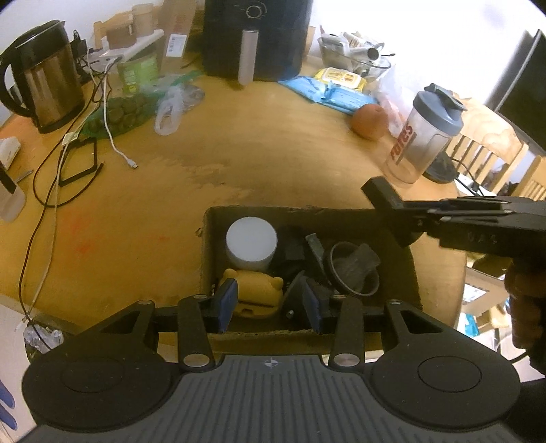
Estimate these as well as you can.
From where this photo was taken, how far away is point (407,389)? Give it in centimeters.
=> 4.5cm
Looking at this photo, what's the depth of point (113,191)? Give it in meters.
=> 0.342m
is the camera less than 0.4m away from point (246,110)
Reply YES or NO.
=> NO
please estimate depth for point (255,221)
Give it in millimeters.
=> 269mm
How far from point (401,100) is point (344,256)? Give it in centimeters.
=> 37.3cm
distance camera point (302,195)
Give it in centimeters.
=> 38.3cm
